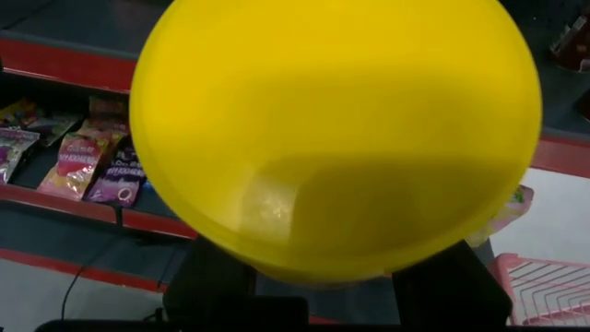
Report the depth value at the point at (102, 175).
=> around 0.722 m
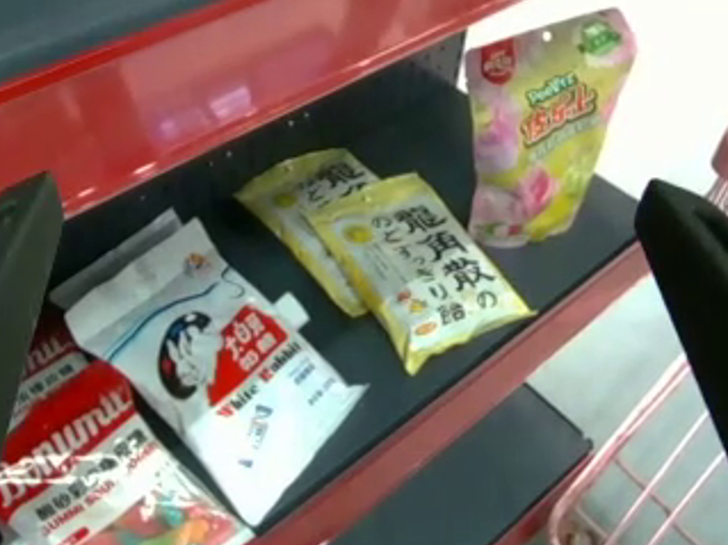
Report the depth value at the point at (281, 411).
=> around 0.555 m
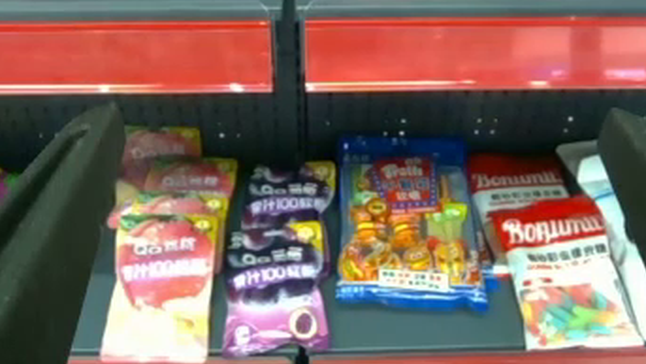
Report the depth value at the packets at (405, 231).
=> around 0.686 m
